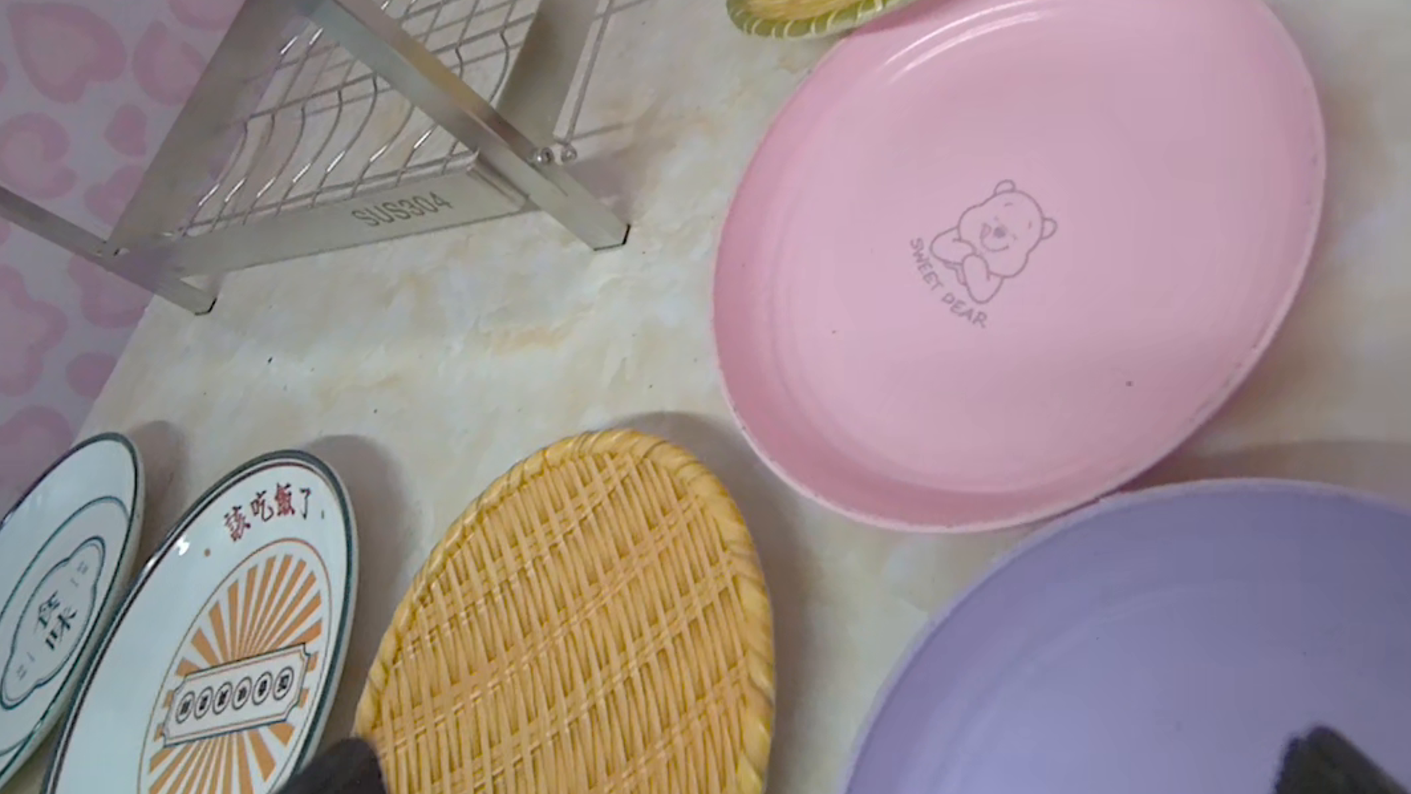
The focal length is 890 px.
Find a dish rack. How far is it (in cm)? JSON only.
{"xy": [413, 84], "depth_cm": 33.2}
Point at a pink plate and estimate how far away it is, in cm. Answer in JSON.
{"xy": [1024, 217], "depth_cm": 30.0}
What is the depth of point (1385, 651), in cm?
20.2
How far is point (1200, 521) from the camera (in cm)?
21.4
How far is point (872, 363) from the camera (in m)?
0.30
